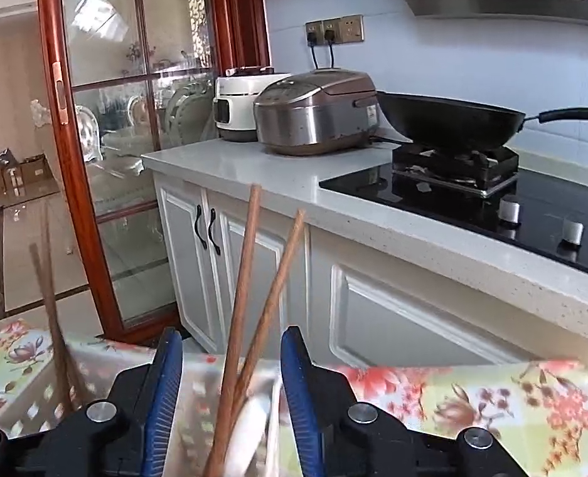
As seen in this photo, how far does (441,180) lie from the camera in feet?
2.252

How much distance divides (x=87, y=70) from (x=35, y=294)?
1.476m

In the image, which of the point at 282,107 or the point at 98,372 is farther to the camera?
the point at 282,107

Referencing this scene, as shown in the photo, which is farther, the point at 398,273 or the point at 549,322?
the point at 398,273

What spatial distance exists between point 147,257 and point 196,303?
37.8cm

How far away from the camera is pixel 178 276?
1326 millimetres

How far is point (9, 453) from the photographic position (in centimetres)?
5.6

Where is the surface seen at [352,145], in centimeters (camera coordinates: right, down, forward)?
(16.4, -24.9, 102.2)

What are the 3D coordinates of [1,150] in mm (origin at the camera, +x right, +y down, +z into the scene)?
(-4046, -1302, 4215)

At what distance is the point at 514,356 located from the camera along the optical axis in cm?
43.3

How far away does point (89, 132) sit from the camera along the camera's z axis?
1206 millimetres

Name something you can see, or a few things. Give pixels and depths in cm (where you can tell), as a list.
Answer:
- white spoon (245, 435): 19.0 cm
- wok (447, 120): 60.1 cm
- counter (290, 168): 86.5 cm
- red-framed glass door (112, 113)

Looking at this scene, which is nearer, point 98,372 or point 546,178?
point 98,372

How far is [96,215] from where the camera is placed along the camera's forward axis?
1308 millimetres

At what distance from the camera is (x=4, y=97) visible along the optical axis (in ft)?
13.291

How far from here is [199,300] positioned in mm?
1243

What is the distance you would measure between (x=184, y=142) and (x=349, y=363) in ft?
3.755

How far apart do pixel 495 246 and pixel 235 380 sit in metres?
0.397
